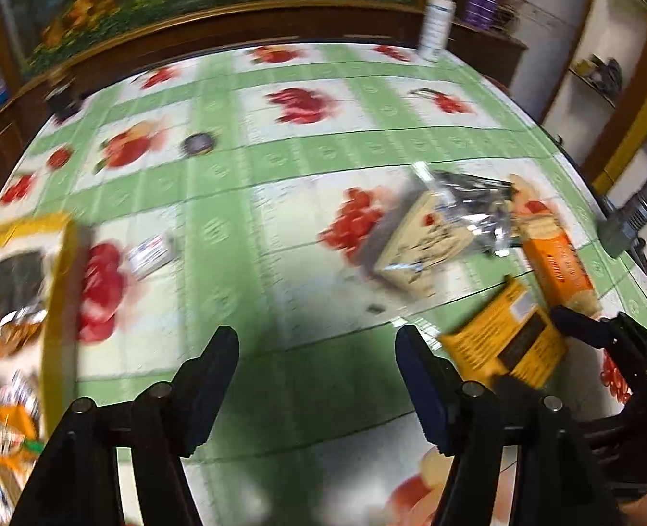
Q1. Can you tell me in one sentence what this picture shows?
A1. Black gripper fingers reach over a table with a green-and-white fruit-print cloth, where several snack packets and a yellow-edged box of wrapped items are laid out.

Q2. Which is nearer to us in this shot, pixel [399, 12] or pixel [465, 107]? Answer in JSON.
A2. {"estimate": "pixel [465, 107]"}

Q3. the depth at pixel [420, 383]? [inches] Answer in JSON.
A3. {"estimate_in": 3.4}

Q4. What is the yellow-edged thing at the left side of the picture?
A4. An open box holding wrapped items

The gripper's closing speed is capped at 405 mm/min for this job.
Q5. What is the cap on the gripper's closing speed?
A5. 405 mm/min

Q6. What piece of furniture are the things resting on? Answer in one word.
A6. Table

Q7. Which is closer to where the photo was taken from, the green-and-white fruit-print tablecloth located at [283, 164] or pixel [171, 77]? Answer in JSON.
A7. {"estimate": "green-and-white fruit-print tablecloth located at [283, 164]"}

